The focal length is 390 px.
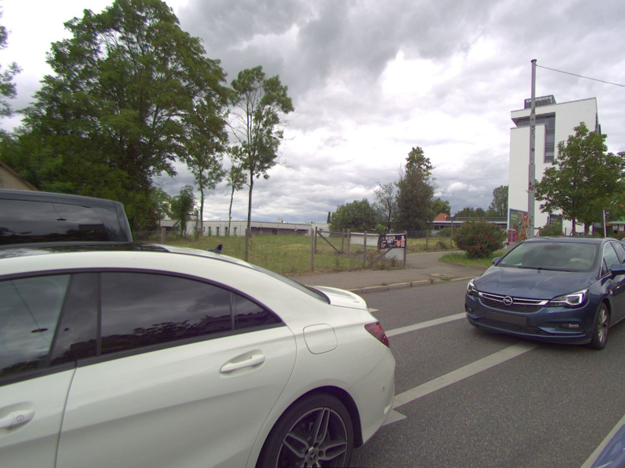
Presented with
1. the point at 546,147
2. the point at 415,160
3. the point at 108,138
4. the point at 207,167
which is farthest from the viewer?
the point at 546,147

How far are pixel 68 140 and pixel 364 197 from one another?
137 feet

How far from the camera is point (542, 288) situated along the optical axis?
16.0ft

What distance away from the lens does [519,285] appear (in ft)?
16.9

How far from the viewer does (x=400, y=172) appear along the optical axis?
199 feet

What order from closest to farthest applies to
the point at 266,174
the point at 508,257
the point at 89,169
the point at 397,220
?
the point at 508,257 → the point at 89,169 → the point at 266,174 → the point at 397,220

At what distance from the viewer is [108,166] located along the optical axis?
2318cm

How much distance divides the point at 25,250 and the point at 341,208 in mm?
54896

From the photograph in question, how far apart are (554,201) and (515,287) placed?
2718 cm

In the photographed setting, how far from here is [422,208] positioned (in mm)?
58300

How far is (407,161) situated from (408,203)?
34.0 feet

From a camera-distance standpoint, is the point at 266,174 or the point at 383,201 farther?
the point at 383,201

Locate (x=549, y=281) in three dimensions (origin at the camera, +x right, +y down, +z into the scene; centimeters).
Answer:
(316, 62, 505)

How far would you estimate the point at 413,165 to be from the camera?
56812 millimetres

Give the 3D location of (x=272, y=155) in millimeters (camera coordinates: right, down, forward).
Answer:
(-3261, -6224, 31900)

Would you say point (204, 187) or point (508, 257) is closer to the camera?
point (508, 257)

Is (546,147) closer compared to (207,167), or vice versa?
(207,167)

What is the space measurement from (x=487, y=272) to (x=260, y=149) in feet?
90.9

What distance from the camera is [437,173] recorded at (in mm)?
64282

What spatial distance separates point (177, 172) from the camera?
24.4 m

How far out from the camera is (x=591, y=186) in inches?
984

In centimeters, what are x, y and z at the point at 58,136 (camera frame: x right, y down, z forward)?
(-1394, -516, 2182)

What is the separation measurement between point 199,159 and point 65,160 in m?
11.4
